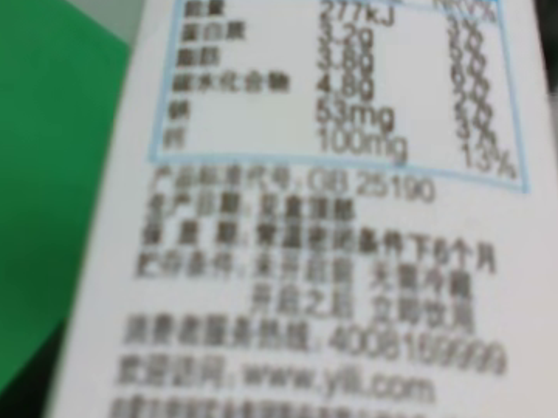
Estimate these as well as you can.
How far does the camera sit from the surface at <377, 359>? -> 64 mm.
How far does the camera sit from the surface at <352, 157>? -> 73 mm.
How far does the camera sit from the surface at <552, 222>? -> 72 mm.
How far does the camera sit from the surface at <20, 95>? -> 617 mm.
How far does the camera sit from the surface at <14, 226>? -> 521 mm.
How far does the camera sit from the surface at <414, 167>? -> 73 mm.
